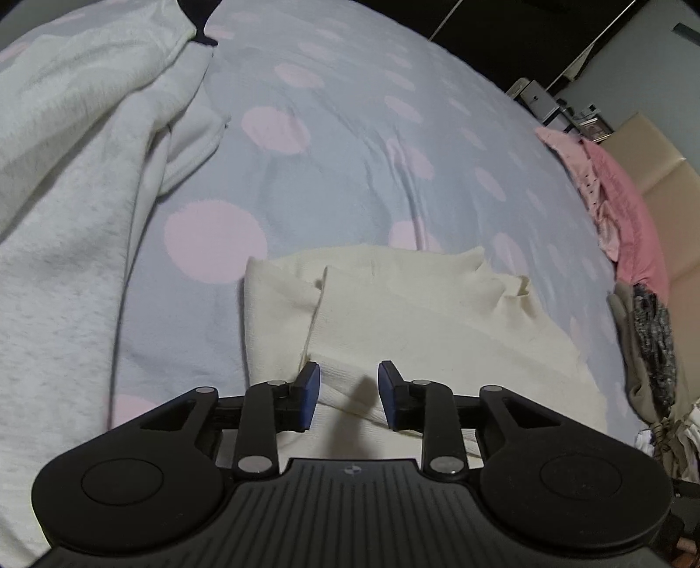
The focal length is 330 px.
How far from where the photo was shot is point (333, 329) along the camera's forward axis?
0.19 meters

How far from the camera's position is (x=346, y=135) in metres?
0.33

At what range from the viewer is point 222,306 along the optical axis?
0.604 feet

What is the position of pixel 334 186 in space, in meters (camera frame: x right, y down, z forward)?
(-0.019, -0.095, 0.280)

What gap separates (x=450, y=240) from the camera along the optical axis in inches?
12.93

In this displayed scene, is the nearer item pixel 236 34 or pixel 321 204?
pixel 321 204

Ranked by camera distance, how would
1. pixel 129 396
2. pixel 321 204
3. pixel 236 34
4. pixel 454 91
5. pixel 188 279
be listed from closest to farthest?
1. pixel 129 396
2. pixel 188 279
3. pixel 321 204
4. pixel 236 34
5. pixel 454 91

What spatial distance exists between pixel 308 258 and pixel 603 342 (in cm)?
54.2

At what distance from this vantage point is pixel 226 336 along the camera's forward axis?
0.18m

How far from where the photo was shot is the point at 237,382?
16.8 centimetres

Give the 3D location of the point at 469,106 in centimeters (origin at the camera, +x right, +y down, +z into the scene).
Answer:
(27.7, -45.5, 66.7)

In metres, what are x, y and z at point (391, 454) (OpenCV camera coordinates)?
(0.020, 0.089, 0.167)

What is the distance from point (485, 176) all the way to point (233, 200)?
406 millimetres

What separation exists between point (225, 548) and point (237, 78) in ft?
1.32

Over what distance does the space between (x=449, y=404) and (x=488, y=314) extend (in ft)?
0.75

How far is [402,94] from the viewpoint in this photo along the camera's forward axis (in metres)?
0.48

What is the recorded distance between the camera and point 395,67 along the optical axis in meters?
0.56

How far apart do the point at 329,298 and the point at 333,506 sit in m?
0.15

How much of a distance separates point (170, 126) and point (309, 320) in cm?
17.6

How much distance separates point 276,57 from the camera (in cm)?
36.2

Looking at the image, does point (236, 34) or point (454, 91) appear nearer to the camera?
point (236, 34)

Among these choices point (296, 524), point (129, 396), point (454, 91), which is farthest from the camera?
point (454, 91)

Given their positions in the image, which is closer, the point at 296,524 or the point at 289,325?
the point at 296,524
